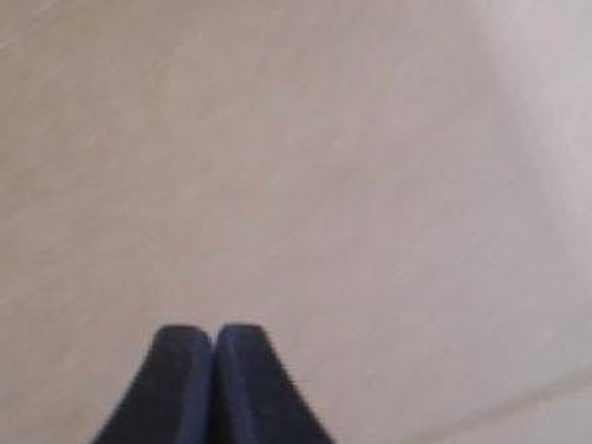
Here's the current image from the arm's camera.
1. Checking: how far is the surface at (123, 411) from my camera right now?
9.6 centimetres.
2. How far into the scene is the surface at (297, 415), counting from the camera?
9.8 centimetres.
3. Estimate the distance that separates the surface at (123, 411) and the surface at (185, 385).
0.8 centimetres.
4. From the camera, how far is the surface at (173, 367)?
10.5 centimetres.
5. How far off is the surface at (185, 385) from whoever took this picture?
10.2 centimetres.
